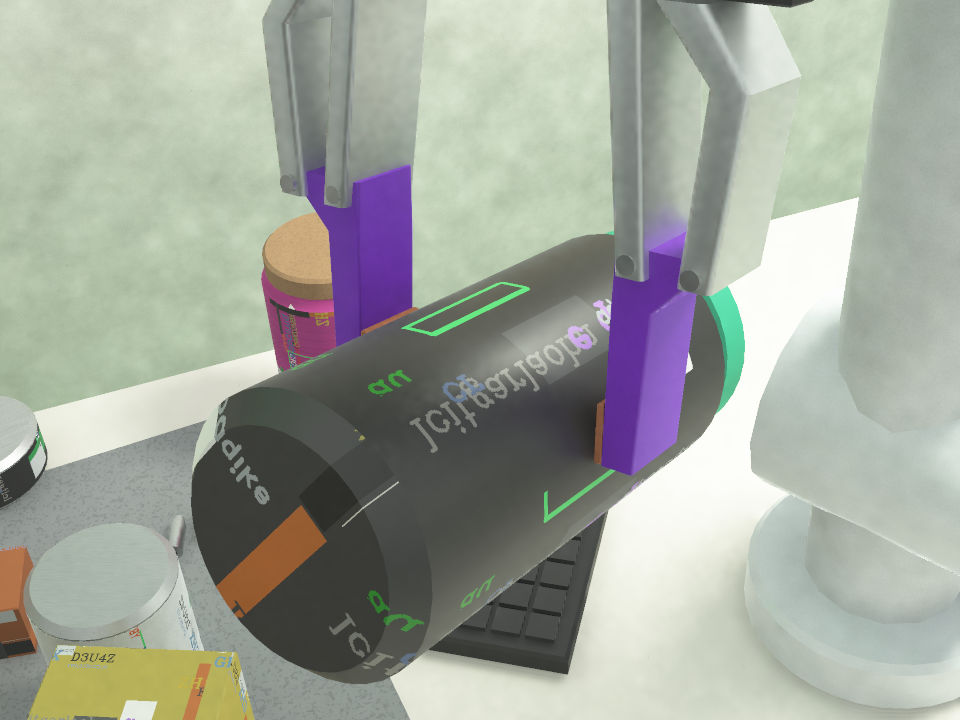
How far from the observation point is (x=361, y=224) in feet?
1.065

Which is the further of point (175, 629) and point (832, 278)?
point (832, 278)

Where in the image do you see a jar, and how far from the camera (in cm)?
(429, 462), 26.4 cm

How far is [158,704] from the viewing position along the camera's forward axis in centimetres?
47.3

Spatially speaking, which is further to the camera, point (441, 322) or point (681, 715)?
point (681, 715)

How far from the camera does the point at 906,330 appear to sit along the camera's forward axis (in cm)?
57.6

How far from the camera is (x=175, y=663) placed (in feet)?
1.597

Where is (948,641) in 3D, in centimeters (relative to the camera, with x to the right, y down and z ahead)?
(23.9, 14.4, 68.0)

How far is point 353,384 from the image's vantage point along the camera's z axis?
0.887 ft

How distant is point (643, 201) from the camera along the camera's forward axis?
27.2 centimetres

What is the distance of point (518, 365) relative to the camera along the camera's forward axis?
0.966 feet

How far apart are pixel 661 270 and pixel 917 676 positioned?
0.468 metres

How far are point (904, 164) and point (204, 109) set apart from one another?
28.47 inches

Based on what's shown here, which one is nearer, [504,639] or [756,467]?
[756,467]

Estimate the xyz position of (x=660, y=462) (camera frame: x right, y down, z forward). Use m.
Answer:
(0.046, 0.026, 0.342)

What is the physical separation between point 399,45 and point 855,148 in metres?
1.177

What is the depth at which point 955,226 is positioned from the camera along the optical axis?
21.11 inches
